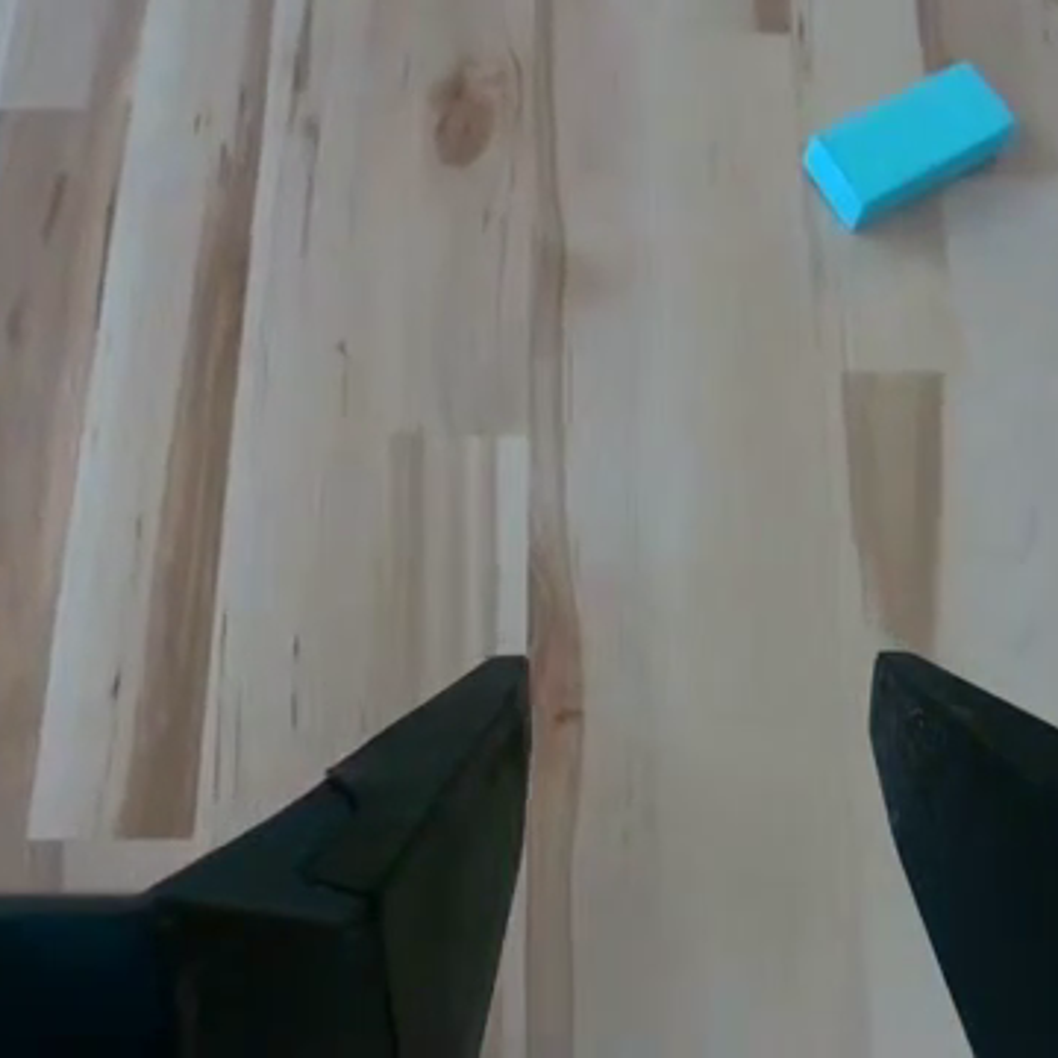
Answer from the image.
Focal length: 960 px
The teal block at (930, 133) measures 0.032 m across.
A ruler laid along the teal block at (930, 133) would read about 0.064 m.
